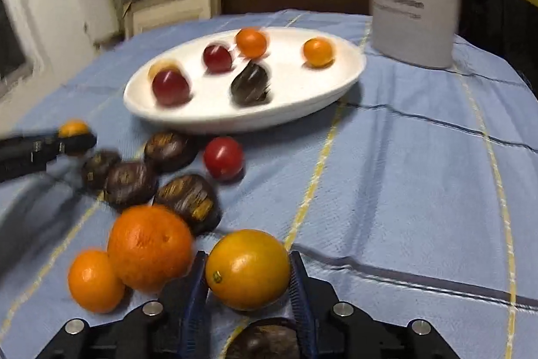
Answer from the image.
<question>Compared with the smaller orange near column 96, row 288, which side edge of the frame is the red fruit near column 224, row 159 farther from, right or left?</question>
<answer>left</answer>
<question>For the smaller orange near column 96, row 288 and the red fruit near column 224, row 159 to be equally far from the camera by moving only the smaller orange near column 96, row 288, should the smaller orange near column 96, row 288 go toward the camera or away from the camera?</question>
<answer>away from the camera</answer>
<question>Suppose a sound pulse were emitted from the camera. Which would it hit sooner, the red fruit near column 224, row 159 or the smaller orange near column 96, row 288?</question>
<answer>the smaller orange</answer>
<question>To move the smaller orange near column 96, row 288 to the centre of the picture, should it be slid left or right?</question>
<answer>right</answer>
